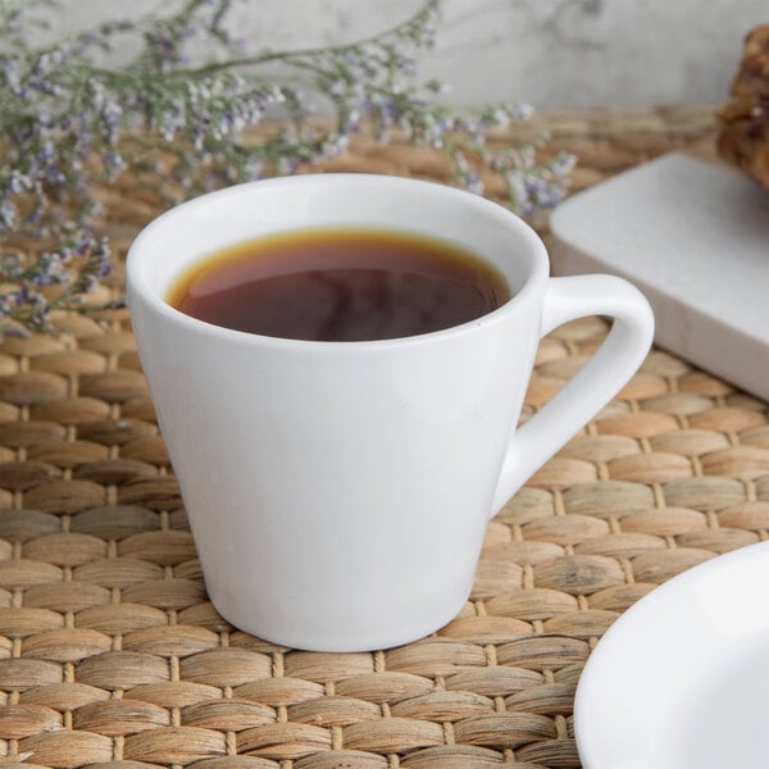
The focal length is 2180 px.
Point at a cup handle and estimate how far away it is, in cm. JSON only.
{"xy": [591, 373], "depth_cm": 44.5}
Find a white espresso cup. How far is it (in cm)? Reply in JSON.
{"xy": [362, 421], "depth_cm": 39.7}
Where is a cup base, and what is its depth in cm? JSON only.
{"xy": [347, 636], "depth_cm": 43.3}
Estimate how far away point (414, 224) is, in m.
0.450
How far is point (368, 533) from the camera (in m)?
0.416
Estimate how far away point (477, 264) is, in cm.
44.0
